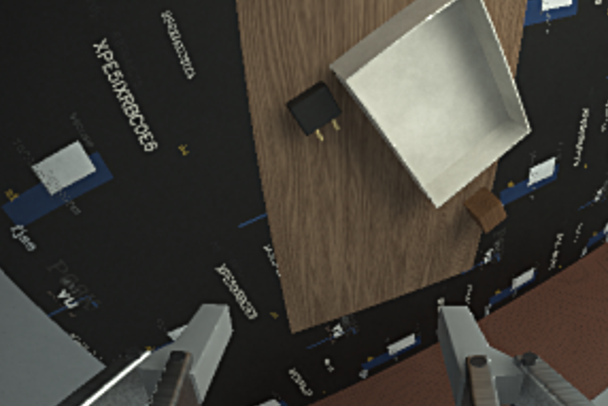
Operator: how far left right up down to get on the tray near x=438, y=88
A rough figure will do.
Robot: Right: 9cm, up: 6cm.
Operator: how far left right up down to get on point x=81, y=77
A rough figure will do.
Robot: Left: 22cm, up: 9cm.
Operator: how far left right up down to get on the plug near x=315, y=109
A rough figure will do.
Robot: Left: 3cm, up: 4cm.
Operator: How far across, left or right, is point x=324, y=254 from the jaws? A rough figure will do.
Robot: Left: 4cm.
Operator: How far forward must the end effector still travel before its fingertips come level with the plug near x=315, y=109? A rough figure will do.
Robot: 27cm.
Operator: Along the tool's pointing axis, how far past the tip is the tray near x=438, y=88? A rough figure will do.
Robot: 34cm.
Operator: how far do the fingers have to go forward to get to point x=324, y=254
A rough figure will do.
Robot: 36cm.
